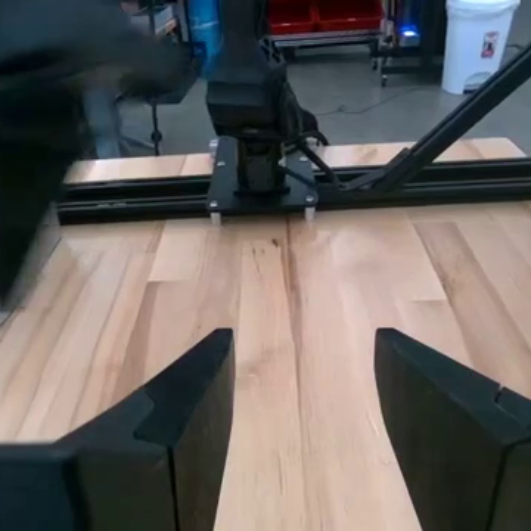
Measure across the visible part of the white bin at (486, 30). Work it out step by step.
Real span ≈ 39.1 cm
Opposite edges: (446, 44), (505, 48)
Span in pixels = √((505 − 446)² + (48 − 44)²) = 59 px
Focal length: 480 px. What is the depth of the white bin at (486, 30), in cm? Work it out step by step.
Depth = focal length × real span ÷ span in pixels = 480 × 39.1 ÷ 59 = 318.1 cm
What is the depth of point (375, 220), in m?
0.532
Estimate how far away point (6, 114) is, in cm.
14.7
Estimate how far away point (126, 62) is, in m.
0.152
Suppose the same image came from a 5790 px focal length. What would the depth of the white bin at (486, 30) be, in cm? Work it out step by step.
Depth = focal length × real span ÷ span in pixels = 5790 × 39.1 ÷ 59 = 3837.1 cm
